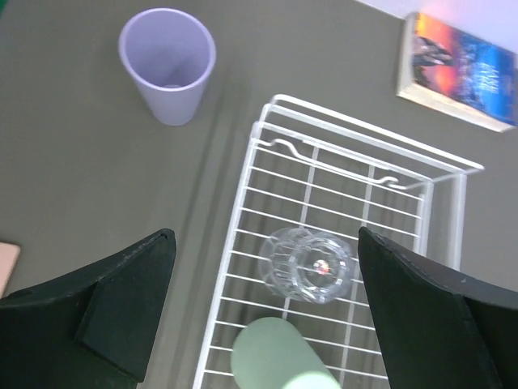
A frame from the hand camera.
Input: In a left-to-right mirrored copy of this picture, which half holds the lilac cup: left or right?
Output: Right.
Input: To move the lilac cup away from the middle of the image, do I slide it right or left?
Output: Left.
